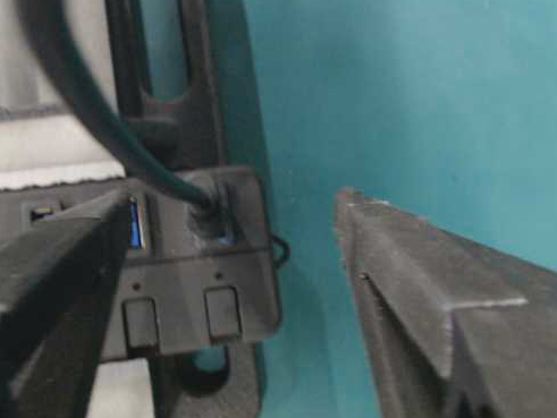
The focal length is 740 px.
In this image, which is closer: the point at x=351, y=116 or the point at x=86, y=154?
The point at x=86, y=154.

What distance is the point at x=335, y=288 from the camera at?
Maybe 247 mm.

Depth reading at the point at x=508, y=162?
Around 263 mm.

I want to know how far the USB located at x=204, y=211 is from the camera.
165 mm from the camera.

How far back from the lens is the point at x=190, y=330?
Estimated at 184 mm.

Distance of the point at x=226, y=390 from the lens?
228 mm, roughly.

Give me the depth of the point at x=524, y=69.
Maybe 269 mm.

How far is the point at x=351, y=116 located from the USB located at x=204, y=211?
Straight line: 106 mm.

